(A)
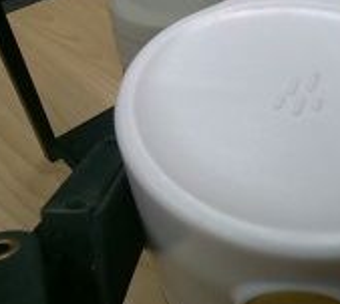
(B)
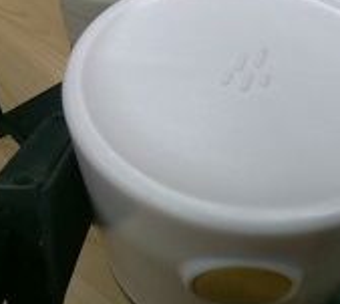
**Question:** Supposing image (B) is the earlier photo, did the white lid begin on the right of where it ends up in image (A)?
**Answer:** no

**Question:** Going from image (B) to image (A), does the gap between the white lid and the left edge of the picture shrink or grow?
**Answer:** grow

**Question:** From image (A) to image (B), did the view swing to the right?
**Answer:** yes

